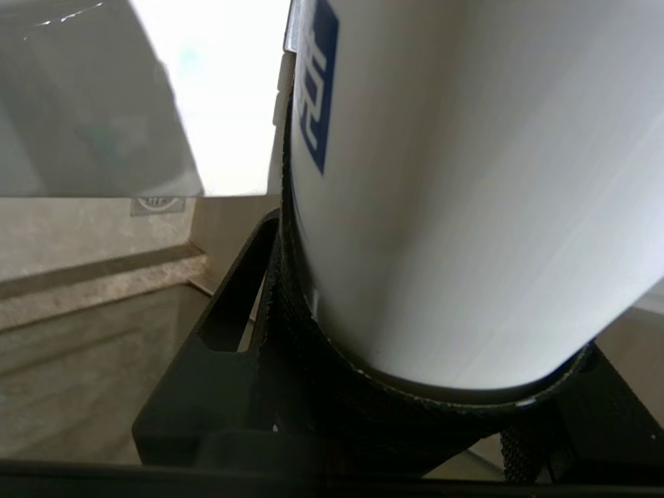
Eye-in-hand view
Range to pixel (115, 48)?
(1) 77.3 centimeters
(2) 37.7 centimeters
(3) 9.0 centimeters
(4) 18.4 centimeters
4
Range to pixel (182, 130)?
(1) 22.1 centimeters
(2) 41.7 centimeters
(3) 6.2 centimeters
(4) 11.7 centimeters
1
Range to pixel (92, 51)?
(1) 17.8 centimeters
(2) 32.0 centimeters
1
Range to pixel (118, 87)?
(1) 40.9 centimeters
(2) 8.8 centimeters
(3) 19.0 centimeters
3
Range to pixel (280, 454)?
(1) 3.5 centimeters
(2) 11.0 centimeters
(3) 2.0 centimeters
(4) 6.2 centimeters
4
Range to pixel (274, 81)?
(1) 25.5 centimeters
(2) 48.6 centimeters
1
